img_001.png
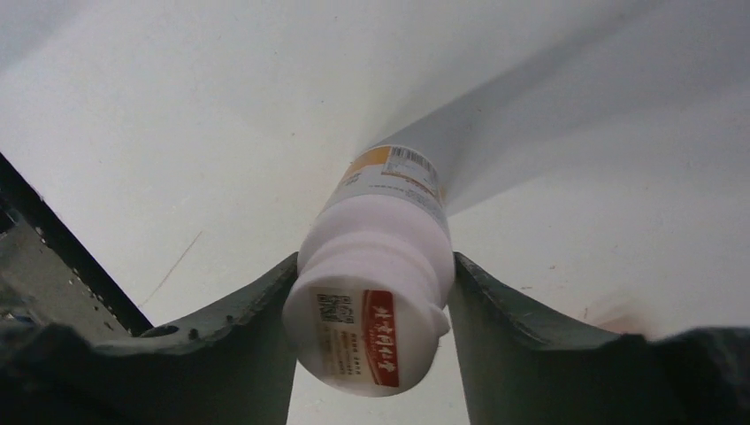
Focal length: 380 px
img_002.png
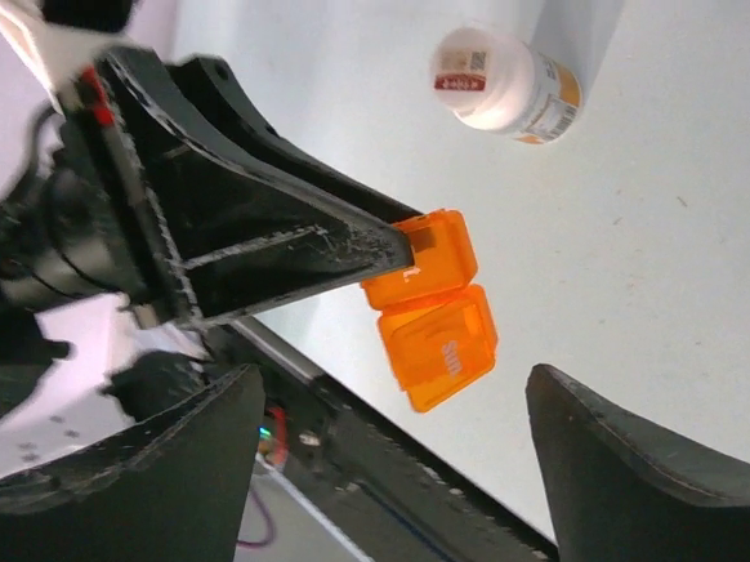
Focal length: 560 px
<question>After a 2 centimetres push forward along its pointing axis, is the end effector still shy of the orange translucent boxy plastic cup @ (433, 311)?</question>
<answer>Yes.</answer>
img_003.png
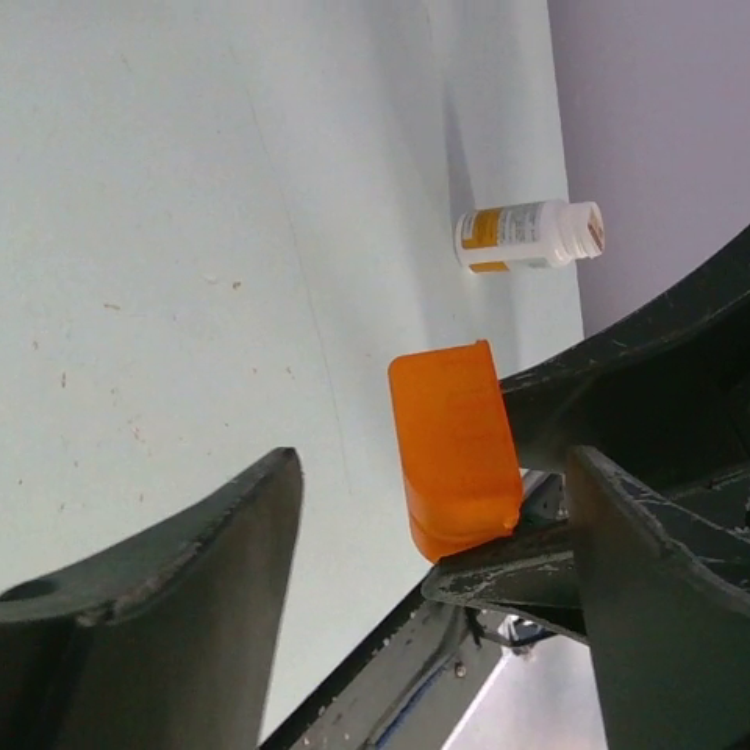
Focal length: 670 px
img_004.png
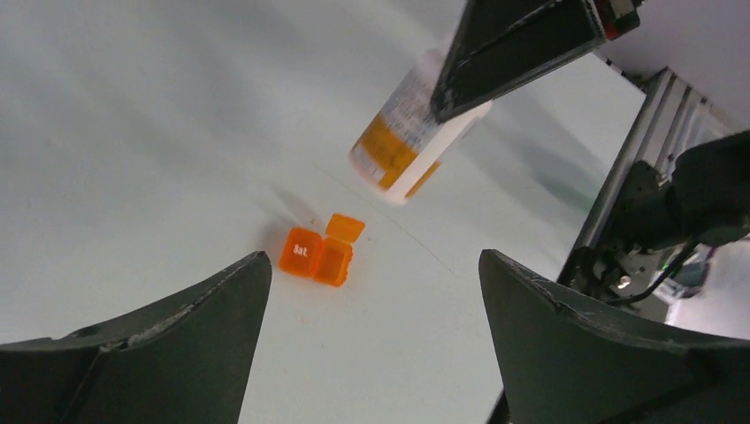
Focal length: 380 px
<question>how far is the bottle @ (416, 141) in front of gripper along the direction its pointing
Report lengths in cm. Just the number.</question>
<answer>8.2</answer>
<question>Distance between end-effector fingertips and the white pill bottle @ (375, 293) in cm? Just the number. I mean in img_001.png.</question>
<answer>6.3</answer>
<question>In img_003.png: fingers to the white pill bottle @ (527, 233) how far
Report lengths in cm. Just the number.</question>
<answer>37.2</answer>
